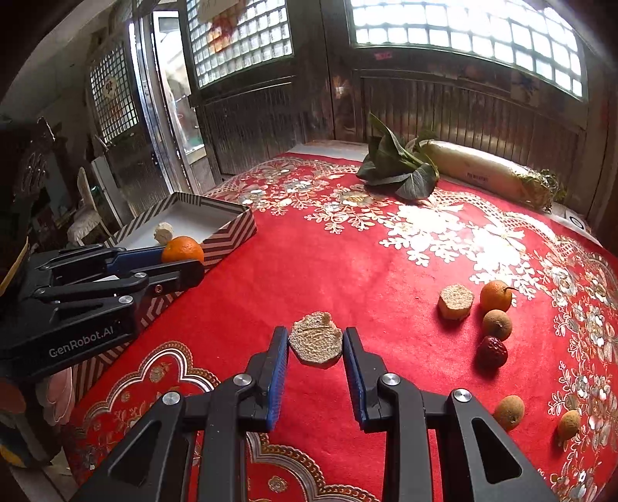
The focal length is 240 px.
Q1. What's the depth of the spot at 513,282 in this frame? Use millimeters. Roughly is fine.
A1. 187

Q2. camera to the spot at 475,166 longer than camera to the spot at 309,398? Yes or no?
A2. yes

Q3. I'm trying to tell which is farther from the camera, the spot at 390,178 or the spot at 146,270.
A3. spot at 390,178

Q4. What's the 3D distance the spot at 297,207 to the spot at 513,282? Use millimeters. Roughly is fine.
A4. 296

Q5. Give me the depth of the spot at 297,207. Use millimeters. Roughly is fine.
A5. 331

